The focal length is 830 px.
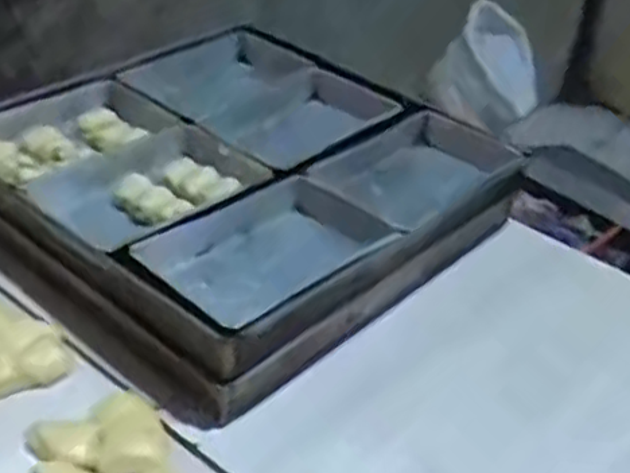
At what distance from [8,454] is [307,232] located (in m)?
0.345

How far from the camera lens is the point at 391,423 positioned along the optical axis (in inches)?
28.30

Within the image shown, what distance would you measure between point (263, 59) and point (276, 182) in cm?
33.4

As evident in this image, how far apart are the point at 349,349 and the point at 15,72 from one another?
3.386 feet

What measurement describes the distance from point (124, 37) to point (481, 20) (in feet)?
4.904

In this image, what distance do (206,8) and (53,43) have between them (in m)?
0.319

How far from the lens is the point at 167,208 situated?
0.827m

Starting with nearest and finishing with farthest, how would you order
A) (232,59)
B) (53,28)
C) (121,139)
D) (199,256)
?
(199,256) → (121,139) → (232,59) → (53,28)

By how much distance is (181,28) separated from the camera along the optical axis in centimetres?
167.4

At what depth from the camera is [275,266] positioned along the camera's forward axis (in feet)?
2.583

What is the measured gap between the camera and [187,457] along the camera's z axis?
65.7 centimetres

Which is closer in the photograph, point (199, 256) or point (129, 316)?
point (129, 316)

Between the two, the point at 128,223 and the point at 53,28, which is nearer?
the point at 128,223

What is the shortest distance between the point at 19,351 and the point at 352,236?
12.85 inches

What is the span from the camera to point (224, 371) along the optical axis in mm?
661

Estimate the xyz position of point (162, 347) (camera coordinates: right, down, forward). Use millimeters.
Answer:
(-132, 96, 712)

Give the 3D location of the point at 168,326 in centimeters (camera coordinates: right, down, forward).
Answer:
(-12.1, 7.5, 68.2)

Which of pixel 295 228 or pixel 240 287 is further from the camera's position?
pixel 295 228

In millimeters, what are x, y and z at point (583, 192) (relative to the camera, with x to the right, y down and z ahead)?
(862, -142, 2661)

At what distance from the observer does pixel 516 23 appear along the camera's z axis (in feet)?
9.049

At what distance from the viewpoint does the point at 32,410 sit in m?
0.674

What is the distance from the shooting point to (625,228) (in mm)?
2710

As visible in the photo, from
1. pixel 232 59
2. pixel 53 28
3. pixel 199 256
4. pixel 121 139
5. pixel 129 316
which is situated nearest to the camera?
pixel 129 316
